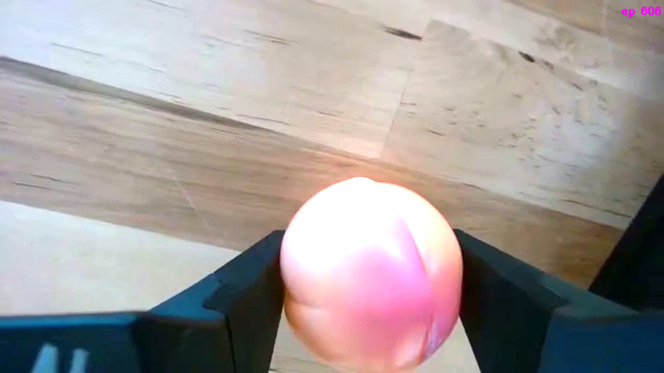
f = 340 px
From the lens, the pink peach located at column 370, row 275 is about 7.9 centimetres away.
